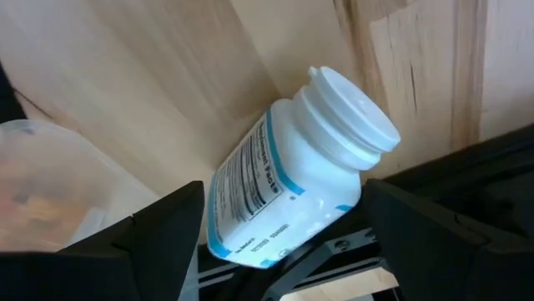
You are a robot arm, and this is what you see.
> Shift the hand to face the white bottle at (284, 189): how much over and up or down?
left 0.004 m, up 0.009 m
